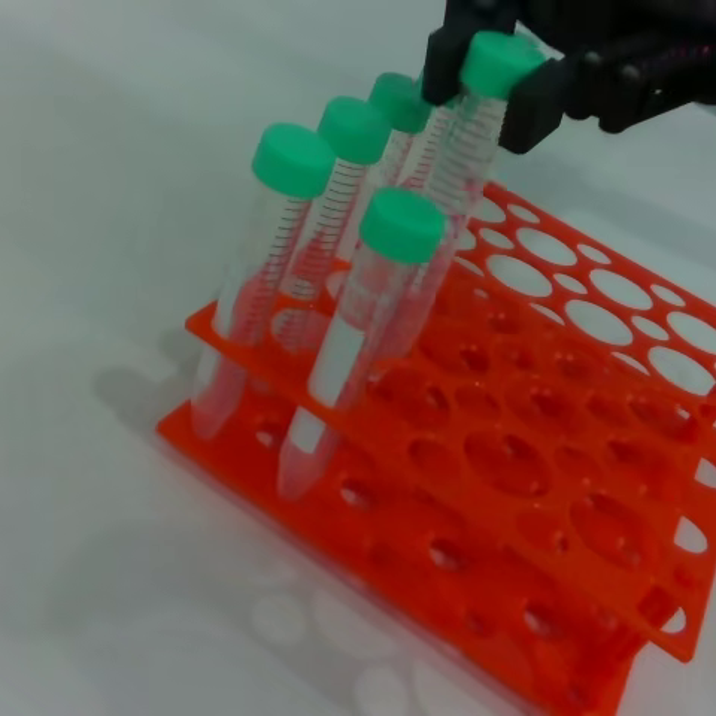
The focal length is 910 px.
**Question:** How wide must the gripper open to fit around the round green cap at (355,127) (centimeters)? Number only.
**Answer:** 1.9

